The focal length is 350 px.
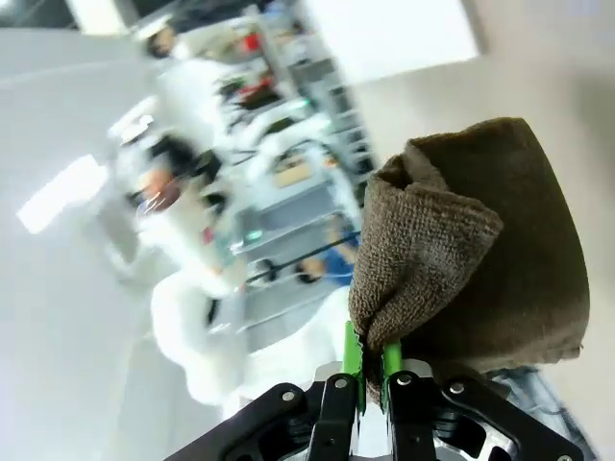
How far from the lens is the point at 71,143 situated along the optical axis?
2.38m

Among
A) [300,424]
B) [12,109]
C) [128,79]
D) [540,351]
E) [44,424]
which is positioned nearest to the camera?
[300,424]

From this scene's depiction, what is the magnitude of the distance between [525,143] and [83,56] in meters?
4.23

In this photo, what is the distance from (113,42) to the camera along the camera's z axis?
3.79m

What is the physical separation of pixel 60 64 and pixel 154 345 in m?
2.73

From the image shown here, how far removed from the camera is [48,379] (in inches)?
54.86

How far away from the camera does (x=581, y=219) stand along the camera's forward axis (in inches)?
7.40

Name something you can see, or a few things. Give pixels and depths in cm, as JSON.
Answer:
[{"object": "bunched cloth", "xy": [471, 269], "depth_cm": 10.1}]

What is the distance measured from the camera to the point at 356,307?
119 mm

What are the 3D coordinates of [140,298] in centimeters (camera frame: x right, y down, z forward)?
(-127.5, 45.1, 255.0)

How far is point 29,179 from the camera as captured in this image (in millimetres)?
1792

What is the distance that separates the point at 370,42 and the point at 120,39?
5389 millimetres

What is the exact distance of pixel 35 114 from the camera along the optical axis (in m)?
1.99

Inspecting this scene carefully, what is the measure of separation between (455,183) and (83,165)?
303.9 centimetres

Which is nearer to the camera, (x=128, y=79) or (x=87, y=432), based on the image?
(x=87, y=432)

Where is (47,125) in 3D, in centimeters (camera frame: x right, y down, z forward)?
(-198.5, -90.3, 211.8)

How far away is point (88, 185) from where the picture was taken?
2439mm

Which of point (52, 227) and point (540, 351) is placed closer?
point (540, 351)
